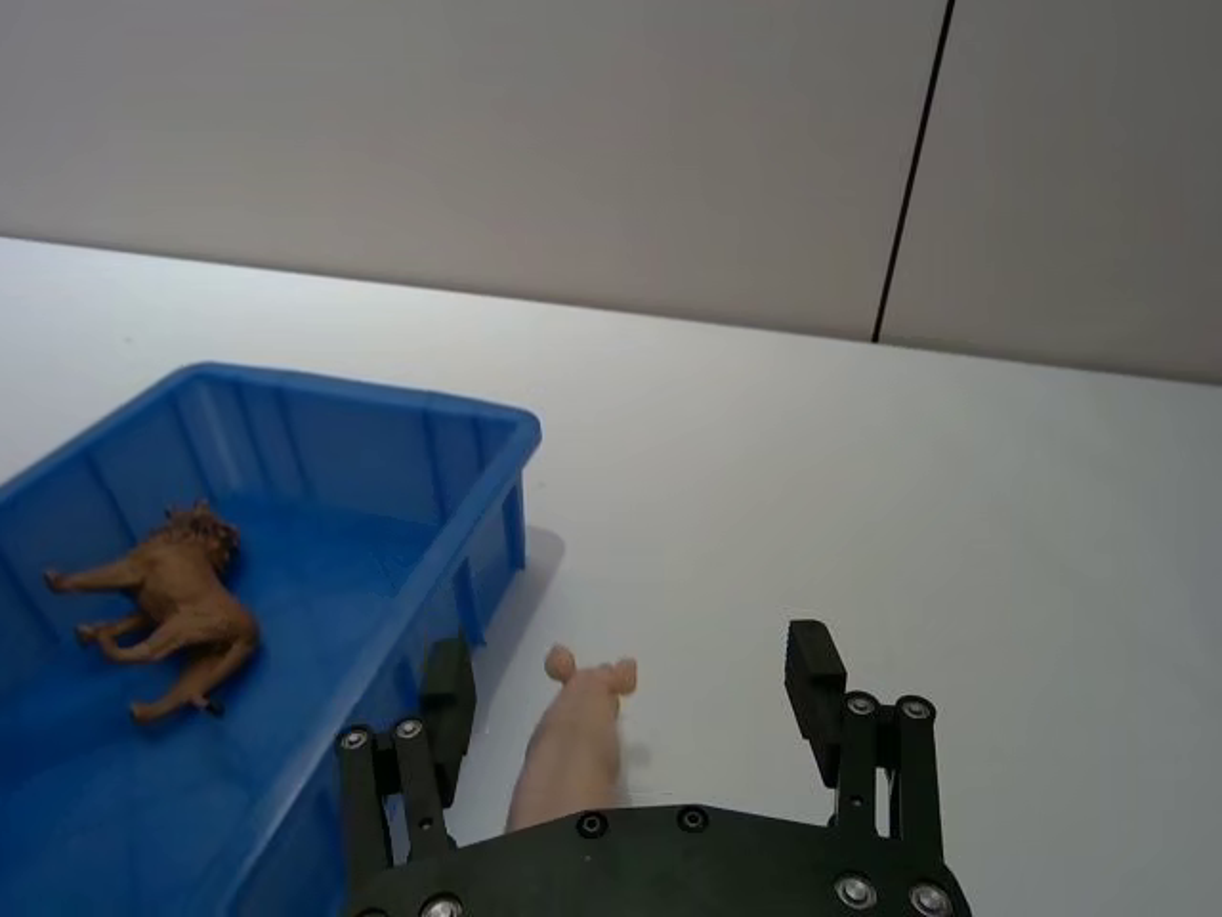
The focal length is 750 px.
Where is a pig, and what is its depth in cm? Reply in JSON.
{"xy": [569, 747], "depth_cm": 21.7}
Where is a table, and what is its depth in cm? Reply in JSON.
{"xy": [917, 499], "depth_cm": 38.2}
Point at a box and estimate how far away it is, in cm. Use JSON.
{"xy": [468, 413], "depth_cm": 31.9}
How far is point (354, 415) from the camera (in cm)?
33.7
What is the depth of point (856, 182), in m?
0.480
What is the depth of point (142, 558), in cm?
29.1
